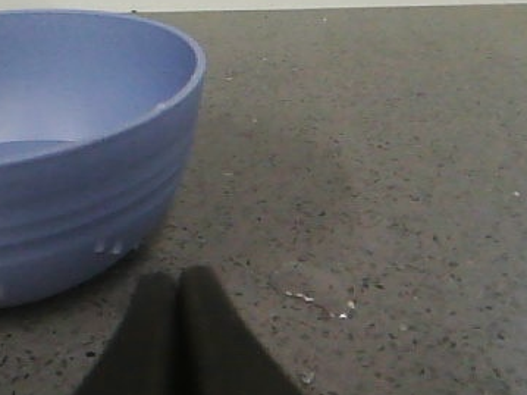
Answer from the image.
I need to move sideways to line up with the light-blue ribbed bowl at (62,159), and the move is 3 cm left.
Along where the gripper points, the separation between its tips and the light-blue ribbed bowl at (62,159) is 7 cm.
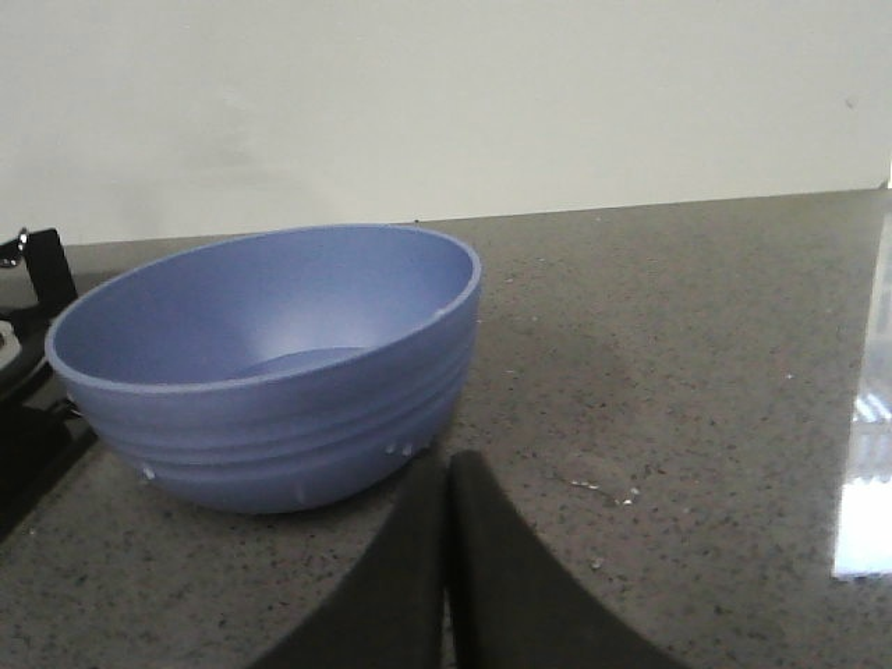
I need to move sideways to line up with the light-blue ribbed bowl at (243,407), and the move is 5 cm left.
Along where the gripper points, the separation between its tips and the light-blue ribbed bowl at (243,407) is 6 cm.
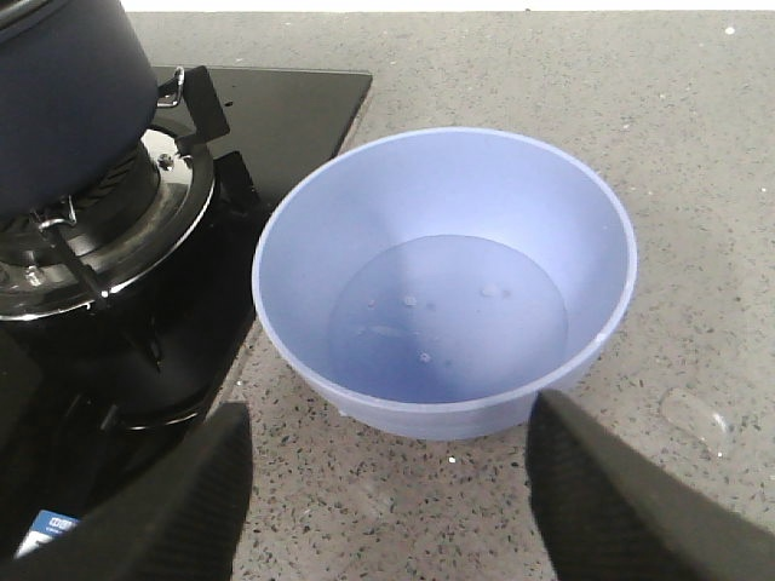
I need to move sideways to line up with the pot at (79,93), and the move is 14 cm left.
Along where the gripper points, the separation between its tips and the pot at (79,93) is 19 cm.
